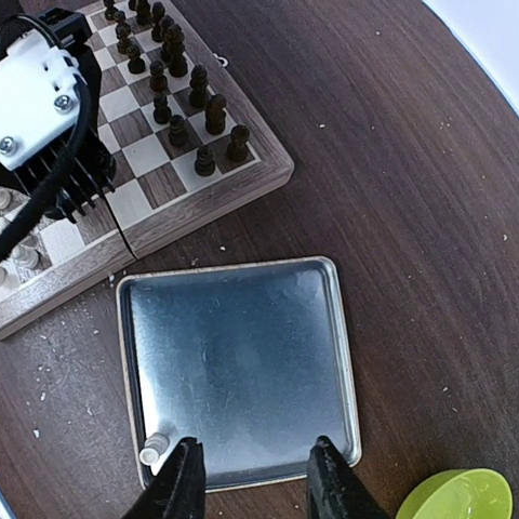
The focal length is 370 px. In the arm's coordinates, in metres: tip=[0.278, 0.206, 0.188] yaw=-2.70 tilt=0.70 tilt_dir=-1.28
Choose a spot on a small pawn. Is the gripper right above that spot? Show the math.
Small pawn: pixel (161, 108)
Spot straight below the gripper: (226, 395)
Error right in the image ≈ -0.054 m
Error up in the image ≈ 0.214 m
Image right, in the arm's axes = (cos(yaw), sin(yaw)) = (cos(-2.70), sin(-2.70)) = (-0.904, -0.427)
Image up, in the arm's axes = (-sin(yaw), cos(yaw)) = (0.427, -0.904)
Move = error right × image right + error up × image up = -0.054 × (-0.904, -0.427) + 0.214 × (0.427, -0.904) = (0.140, -0.170) m
Goal = tip + move = (0.278, 0.206) + (0.140, -0.170) = (0.418, 0.036) m
Distance to move = √(0.140² + (-0.170)²) = 0.220 m
Lined up (within 0.02 m)? 0.220 ≥ 0.02, so no
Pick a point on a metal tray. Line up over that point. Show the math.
Metal tray: pixel (236, 356)
Spot straight below the gripper: (226, 395)
Error right in the image ≈ 0.007 m
Error up in the image ≈ 0.030 m
Image right, in the arm's axes = (cos(yaw), sin(yaw)) = (cos(-2.70), sin(-2.70)) = (-0.904, -0.427)
Image up, in the arm's axes = (-sin(yaw), cos(yaw)) = (0.427, -0.904)
Move = error right × image right + error up × image up = 0.007 × (-0.904, -0.427) + 0.030 × (0.427, -0.904) = (0.006, -0.030) m
Goal = tip + move = (0.278, 0.206) + (0.006, -0.030) = (0.284, 0.176) m
Distance to move = √(0.006² + (-0.030)²) = 0.031 m
Lined up before moving (within 0.02 m)? 0.031 ≥ 0.02, so no
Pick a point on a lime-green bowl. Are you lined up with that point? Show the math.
Lime-green bowl: pixel (478, 492)
Spot straight below the gripper: (226, 395)
Error right in the image ≈ 0.213 m
Error up in the image ≈ -0.109 m
Image right, in the arm's axes = (cos(yaw), sin(yaw)) = (cos(-2.70), sin(-2.70)) = (-0.904, -0.427)
Image up, in the arm's axes = (-sin(yaw), cos(yaw)) = (0.427, -0.904)
Move = error right × image right + error up × image up = 0.213 × (-0.904, -0.427) + (-0.109) × (0.427, -0.904) = (-0.239, 0.008) m
Goal = tip + move = (0.278, 0.206) + (-0.239, 0.008) = (0.039, 0.214) m
Distance to move = √((-0.239)² + 0.008²) = 0.239 m
Lined up (within 0.02 m)? 0.239 ≥ 0.02, so no
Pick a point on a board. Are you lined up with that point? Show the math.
Board: pixel (161, 200)
Spot straight below the gripper: (226, 395)
Error right in the image ≈ -0.049 m
Error up in the image ≈ 0.142 m
Image right, in the arm's axes = (cos(yaw), sin(yaw)) = (cos(-2.70), sin(-2.70)) = (-0.904, -0.427)
Image up, in the arm's axes = (-sin(yaw), cos(yaw)) = (0.427, -0.904)
Move = error right × image right + error up × image up = -0.049 × (-0.904, -0.427) + 0.142 × (0.427, -0.904) = (0.105, -0.107) m
Goal = tip + move = (0.278, 0.206) + (0.105, -0.107) = (0.383, 0.099) m
Distance to move = √(0.105² + (-0.107)²) = 0.150 m
Lined up (within 0.02 m)? 0.150 ≥ 0.02, so no
